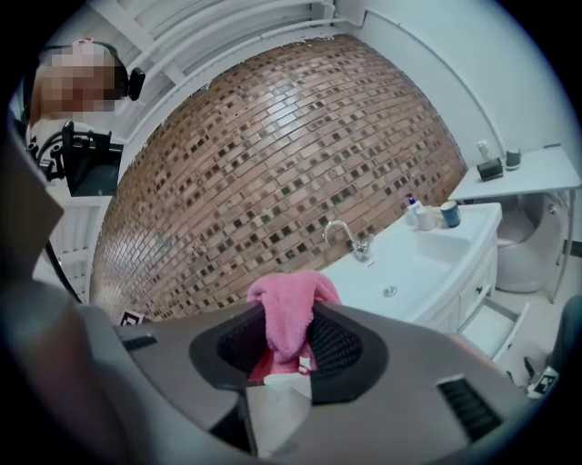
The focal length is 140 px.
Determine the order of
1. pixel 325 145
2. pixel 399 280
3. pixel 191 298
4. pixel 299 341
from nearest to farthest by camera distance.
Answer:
pixel 299 341 → pixel 399 280 → pixel 325 145 → pixel 191 298

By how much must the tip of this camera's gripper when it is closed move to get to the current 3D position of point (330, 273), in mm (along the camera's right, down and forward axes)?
(219, 179, 591)

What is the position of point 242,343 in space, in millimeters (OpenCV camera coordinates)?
(-28, 66, 64)

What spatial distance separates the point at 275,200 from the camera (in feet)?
2.377

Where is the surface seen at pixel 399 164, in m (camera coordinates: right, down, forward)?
(0.668, -0.404, 0.665)

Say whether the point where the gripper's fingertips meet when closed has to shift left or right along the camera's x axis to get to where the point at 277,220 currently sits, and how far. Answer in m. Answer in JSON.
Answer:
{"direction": "left", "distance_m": 0.063}

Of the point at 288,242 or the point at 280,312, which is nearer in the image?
the point at 280,312

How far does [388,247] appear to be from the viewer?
0.619 m

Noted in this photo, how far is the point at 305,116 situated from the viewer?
67.3cm

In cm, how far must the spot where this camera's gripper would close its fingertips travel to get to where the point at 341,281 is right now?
61.9

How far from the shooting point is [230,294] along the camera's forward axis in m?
0.791

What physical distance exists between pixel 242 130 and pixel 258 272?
0.860m

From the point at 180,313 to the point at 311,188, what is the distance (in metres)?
1.376

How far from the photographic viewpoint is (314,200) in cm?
71.4

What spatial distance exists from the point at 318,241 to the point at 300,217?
6.36 inches

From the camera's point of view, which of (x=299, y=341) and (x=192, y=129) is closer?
(x=299, y=341)

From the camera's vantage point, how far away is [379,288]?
0.525 meters

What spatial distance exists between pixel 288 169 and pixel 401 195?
689mm

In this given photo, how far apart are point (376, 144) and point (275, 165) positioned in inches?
24.36

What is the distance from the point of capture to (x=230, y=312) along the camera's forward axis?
0.075 m

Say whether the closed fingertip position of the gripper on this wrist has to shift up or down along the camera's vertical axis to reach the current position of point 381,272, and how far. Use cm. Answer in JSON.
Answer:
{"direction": "down", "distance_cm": 14.6}

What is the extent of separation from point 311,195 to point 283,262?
394 mm

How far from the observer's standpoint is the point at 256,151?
0.706 metres

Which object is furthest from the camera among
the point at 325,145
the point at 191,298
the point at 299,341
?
the point at 191,298

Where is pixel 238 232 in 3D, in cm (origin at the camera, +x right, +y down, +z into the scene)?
(-29.6, 1.4, 75.1)

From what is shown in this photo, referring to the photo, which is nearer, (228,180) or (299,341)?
(299,341)

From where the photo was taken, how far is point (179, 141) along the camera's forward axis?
722mm
